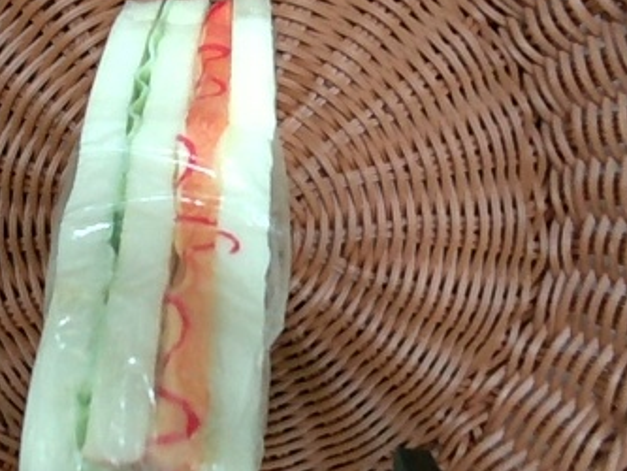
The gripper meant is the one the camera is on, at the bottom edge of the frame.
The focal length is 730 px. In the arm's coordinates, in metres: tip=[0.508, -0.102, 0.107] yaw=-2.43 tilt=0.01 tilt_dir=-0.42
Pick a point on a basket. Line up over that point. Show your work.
Basket: pixel (509, 121)
Where the gripper would land: (182, 460)
Offset right in the image ≈ 0.102 m
Offset up in the image ≈ 0.073 m
Image right, in the arm's axes = (cos(yaw), sin(yaw)) = (cos(-2.43), sin(-2.43)) = (-0.757, -0.653)
Image up, in the arm's axes = (-sin(yaw), cos(yaw)) = (0.653, -0.757)
Move = offset right · image right + offset up · image up = 0.102 · (-0.757, -0.653) + 0.073 · (0.653, -0.757) = (-0.030, -0.122) m
Goal = tip + move = (0.508, -0.102) + (-0.030, -0.122) = (0.478, -0.224) m
Distance to move = √((-0.030)² + (-0.122)²) = 0.126 m
Lined up to begin with (within 0.02 m)? 0.126 ≥ 0.02, so no
